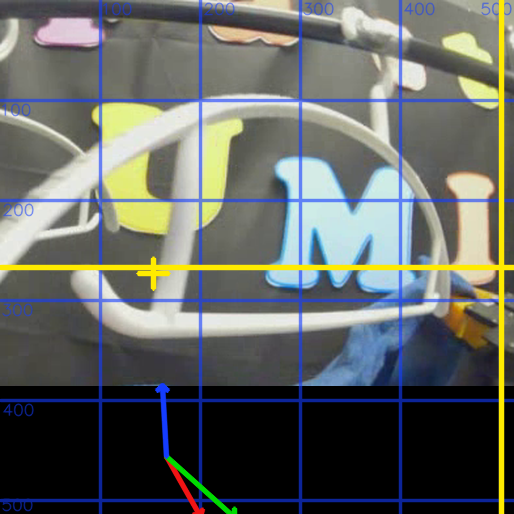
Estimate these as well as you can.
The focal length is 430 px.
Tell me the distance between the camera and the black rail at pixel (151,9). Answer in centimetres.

22.0 cm

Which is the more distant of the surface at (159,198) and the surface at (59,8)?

the surface at (159,198)

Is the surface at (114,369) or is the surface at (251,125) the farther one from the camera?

the surface at (251,125)

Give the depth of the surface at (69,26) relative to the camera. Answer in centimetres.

88.2 cm

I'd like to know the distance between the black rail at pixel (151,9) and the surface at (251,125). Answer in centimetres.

73.4 cm

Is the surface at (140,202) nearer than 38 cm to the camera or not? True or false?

false

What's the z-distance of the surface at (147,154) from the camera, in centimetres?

88.3 cm

